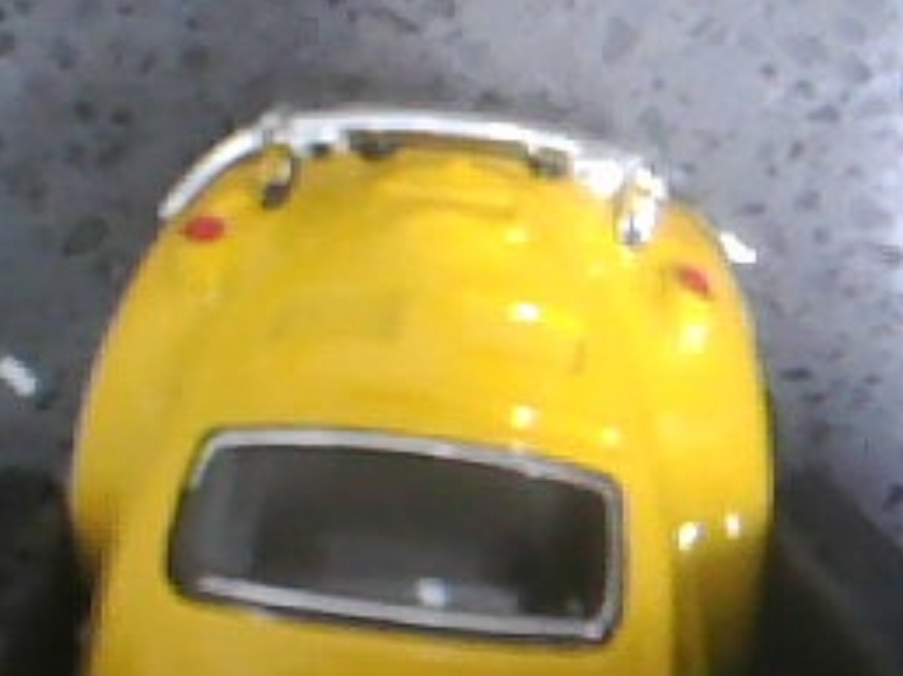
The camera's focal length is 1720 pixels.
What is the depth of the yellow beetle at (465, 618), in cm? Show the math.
Actual size ≈ 3.5 cm
Opposite edges: (97, 602), (748, 632)
Size in pixels = sqrt((748 - 97)^2 + (632 - 602)^2) = 652 px
Depth = focal length * actual size / size in pixels = 1720 * 3.5 / 652 = 9.2 cm
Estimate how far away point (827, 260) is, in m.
0.124
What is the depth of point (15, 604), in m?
0.094
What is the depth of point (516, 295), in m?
0.104
